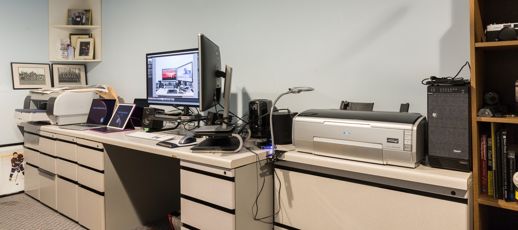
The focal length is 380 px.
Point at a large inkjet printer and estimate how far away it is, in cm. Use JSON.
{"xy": [362, 136], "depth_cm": 157.6}
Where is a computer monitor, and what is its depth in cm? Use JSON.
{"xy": [209, 72], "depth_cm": 192.6}
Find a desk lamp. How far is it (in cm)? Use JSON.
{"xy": [273, 106], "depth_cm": 185.5}
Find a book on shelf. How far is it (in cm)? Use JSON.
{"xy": [505, 162], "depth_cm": 147.1}
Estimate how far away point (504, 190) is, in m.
1.476
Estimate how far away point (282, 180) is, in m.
1.857
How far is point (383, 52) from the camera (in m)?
1.958
